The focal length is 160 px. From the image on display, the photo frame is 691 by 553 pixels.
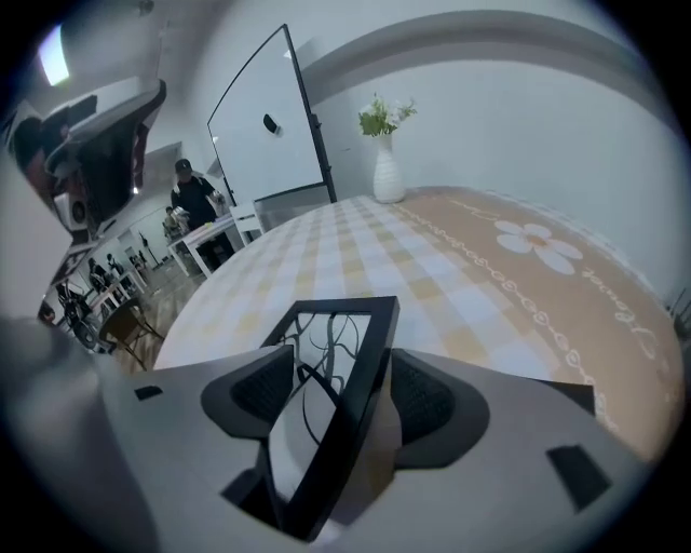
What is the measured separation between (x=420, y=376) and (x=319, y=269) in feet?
0.703

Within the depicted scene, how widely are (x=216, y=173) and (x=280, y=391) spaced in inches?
114.54

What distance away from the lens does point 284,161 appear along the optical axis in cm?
78.3

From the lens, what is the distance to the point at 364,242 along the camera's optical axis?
296mm

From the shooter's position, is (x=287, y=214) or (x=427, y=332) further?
(x=287, y=214)

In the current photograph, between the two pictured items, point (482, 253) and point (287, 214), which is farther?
point (287, 214)

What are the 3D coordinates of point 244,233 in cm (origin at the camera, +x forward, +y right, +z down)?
(142.2, -96.6, -36.2)

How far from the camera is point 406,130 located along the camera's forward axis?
2.026ft

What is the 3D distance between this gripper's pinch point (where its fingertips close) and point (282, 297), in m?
0.134

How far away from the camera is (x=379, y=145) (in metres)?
0.402

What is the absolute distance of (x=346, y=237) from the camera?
0.337 metres

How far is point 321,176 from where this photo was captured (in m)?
0.732

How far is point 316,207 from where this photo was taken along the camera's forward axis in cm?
126.0

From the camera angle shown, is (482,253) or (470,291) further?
(482,253)

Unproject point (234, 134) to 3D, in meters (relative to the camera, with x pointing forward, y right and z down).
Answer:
(0.836, -0.791, -0.994)

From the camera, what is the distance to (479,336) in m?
0.108

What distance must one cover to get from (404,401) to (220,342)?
20.9cm

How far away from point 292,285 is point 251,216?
1273 millimetres

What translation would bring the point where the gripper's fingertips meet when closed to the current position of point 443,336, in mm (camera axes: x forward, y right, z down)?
(14, 92, 3)

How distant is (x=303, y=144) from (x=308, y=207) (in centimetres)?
66.0

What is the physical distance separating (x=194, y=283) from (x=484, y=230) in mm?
3379

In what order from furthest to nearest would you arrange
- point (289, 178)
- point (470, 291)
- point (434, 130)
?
point (289, 178) > point (434, 130) > point (470, 291)

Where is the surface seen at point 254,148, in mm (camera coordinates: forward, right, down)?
(832, -583, -799)

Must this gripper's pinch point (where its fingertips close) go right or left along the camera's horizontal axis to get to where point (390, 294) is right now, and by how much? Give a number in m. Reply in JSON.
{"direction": "right", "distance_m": 0.059}

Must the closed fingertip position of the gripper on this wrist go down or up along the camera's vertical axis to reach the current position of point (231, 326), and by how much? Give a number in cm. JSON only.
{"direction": "down", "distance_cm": 2.2}

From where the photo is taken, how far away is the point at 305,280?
23.8 cm

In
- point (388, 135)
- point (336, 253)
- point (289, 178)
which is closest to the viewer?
point (336, 253)
